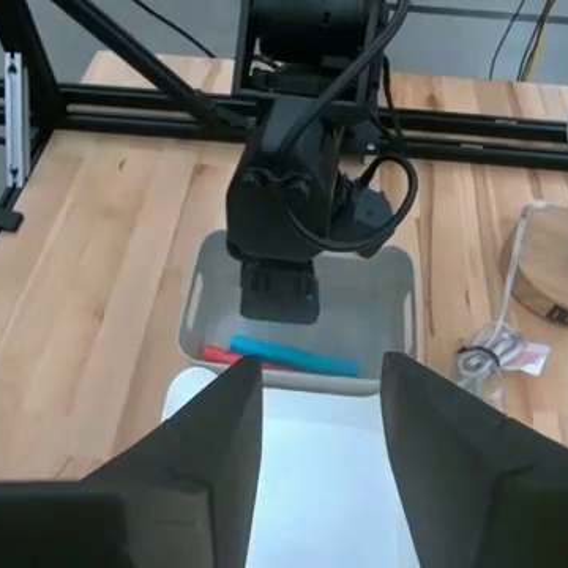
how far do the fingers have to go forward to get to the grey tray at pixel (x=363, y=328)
Approx. 36.2 cm
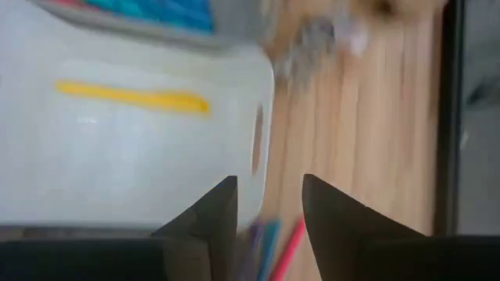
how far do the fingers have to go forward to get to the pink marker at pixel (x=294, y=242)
Approx. 13.1 cm
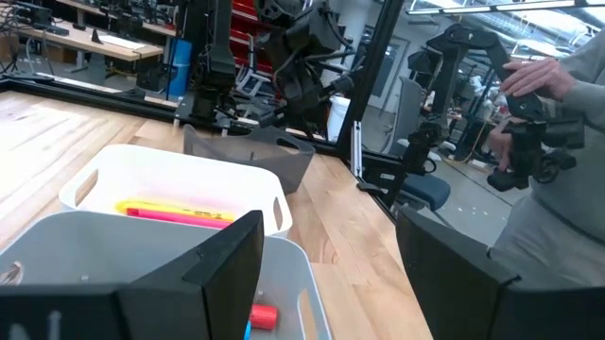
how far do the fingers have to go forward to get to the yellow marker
Approx. 23.1 cm
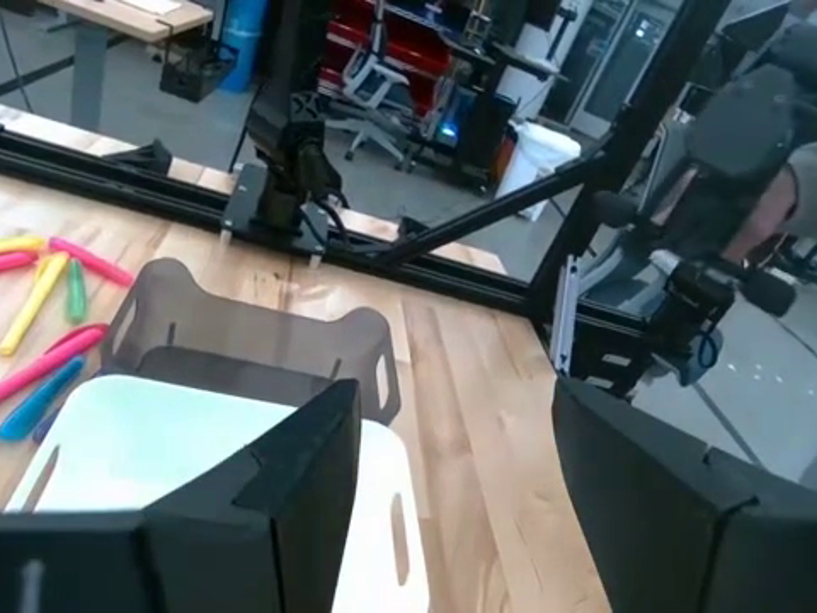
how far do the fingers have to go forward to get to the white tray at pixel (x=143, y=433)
Approx. 18.5 cm
